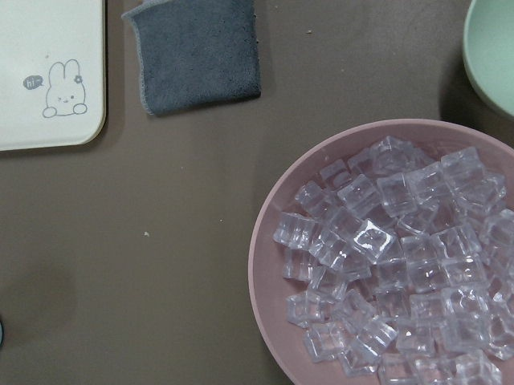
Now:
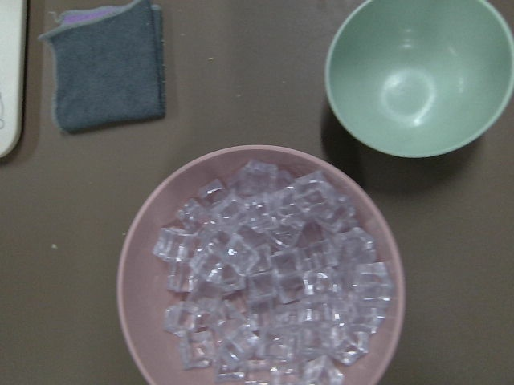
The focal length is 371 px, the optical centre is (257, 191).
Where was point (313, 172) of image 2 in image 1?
[466, 148]
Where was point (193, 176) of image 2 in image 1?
[323, 155]
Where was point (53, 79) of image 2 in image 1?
[136, 61]
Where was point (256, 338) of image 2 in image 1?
[393, 330]
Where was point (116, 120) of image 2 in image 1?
[208, 101]
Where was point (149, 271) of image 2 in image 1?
[270, 259]
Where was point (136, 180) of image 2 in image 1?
[231, 164]
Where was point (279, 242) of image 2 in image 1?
[408, 227]
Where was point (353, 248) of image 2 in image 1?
[505, 231]
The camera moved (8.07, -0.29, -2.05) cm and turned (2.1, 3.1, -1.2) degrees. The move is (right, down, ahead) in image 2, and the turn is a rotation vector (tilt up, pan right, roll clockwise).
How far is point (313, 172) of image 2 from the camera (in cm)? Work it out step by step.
Same point in image 1: (466, 148)
Lens distortion: small
With the camera's turn undone = (466, 148) rotated by (-2.1, -3.1, 1.2) degrees = (440, 167)
Shift in x = 440 - 313 = 127 px
Pixels from centre = 440 - 257 = 183 px
Depth = (focal length · move right - pixels from centre · move ahead) / shift = (371 · 8.07 - 183 · (-2.05)) / 127 = (2993.97 - (-375.15)) / 127 = 3369.12 / 127 = 26.5 cm
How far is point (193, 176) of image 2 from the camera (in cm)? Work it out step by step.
Same point in image 1: (323, 155)
Lens distortion: small
With the camera's turn undone = (323, 155) rotated by (-2.1, -3.1, 1.2) degrees = (303, 170)
Shift in x = 303 - 193 = 110 px
Pixels from centre = 303 - 257 = 46 px
Depth = (focal length · move right - pixels from centre · move ahead) / shift = (371 · 8.07 - 46 · (-2.05)) / 110 = (2993.97 - (-94.3)) / 110 = 3088.27 / 110 = 28.1 cm
